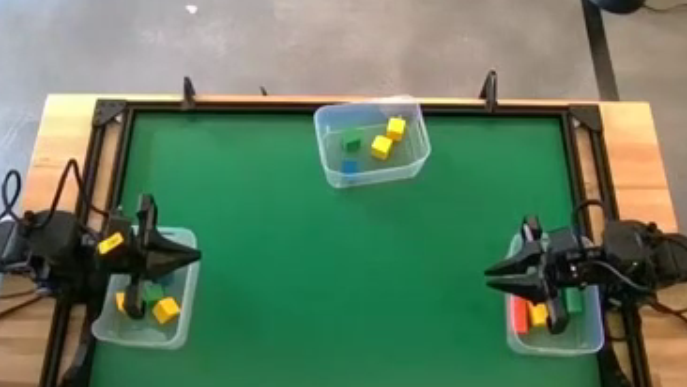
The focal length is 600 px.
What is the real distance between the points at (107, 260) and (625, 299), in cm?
77.1
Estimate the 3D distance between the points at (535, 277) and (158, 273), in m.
0.547
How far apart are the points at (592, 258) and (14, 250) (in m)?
0.819
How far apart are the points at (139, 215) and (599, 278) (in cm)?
67.5
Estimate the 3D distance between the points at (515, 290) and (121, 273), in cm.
57.4
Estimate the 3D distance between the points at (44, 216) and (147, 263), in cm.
14.9
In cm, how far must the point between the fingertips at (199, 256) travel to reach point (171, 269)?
4.6
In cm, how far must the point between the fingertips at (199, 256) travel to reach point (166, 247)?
5.0
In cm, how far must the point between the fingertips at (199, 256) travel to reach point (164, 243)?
5.5
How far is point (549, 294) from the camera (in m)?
0.862
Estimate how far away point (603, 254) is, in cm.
82.9
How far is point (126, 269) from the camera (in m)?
0.852
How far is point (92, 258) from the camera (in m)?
0.837
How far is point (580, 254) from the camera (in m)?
0.865
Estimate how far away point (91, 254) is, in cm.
84.2
